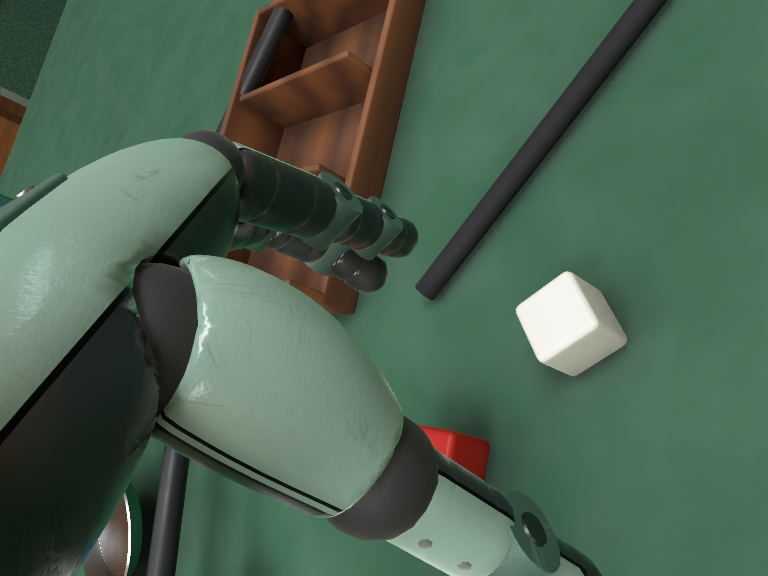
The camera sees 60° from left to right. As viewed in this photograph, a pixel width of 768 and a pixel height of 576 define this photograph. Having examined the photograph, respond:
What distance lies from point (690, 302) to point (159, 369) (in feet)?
0.723

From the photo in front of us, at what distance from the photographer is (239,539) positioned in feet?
1.271

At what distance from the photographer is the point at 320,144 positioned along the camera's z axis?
45.5 cm

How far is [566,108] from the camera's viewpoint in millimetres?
304

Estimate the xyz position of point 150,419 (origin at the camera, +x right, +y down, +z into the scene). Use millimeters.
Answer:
(-25, 14, 71)

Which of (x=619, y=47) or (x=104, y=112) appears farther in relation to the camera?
(x=104, y=112)

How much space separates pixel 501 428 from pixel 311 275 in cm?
17.4

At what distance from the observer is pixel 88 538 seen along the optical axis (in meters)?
0.063

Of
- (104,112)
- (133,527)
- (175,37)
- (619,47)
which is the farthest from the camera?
(104,112)

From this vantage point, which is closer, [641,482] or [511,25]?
[641,482]

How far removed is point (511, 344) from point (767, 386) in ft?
0.342

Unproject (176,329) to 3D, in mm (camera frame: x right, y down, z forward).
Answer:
(-24, 5, 76)

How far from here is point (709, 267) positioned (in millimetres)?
245

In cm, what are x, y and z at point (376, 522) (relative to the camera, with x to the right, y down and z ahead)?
(-0.1, 3.2, 9.1)

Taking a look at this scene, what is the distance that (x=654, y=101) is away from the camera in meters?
0.284

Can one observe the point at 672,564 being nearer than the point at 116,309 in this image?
No

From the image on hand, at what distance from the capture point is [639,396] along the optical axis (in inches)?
9.77

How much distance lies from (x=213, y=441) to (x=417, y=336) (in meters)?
0.262

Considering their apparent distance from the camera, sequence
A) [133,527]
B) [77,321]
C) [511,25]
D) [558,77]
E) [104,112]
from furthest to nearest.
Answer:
[104,112] > [133,527] > [511,25] > [558,77] > [77,321]

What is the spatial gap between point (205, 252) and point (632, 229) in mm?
221

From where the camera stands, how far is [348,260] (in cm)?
18.3

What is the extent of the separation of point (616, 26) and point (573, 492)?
0.203 m

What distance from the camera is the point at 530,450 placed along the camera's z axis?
0.895 ft
